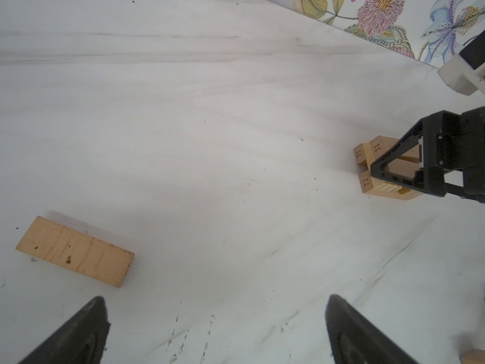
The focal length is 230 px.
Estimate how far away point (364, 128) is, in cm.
34.2
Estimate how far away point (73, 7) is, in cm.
27.6
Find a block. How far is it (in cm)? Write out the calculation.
Pixel: (51, 242)
Endpoints: (26, 232), (127, 271)
Apparent size = sqrt((127 - 26)^2 + (271 - 232)^2) = 108 px
Physical size: about 7.6 cm
Distance from the camera = focal length * physical size / apparent size = 230 * 7.6 / 108 = 16.2 cm
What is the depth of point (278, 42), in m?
0.369
